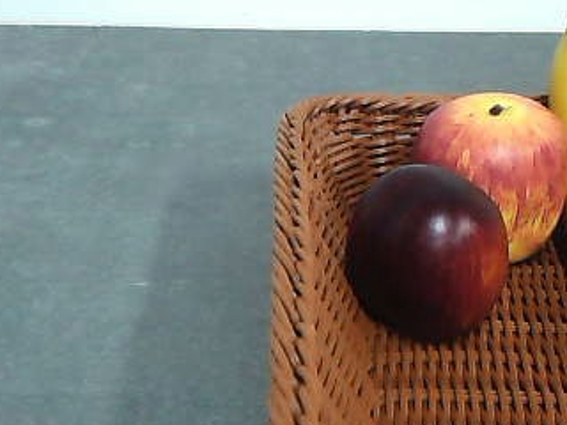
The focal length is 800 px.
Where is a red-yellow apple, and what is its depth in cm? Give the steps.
Position in the image: (495, 137)
Edge pixels: (447, 101), (559, 215)
Span in pixels = √((559 - 447)² + (215 - 101)²) = 160 px
Real span ≈ 7.1 cm
Distance = focal length · real span / span in pixels = 800 · 7.1 / 160 = 35.5 cm
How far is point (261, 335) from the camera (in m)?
0.34
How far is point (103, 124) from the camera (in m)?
0.52
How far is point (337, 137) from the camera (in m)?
0.40
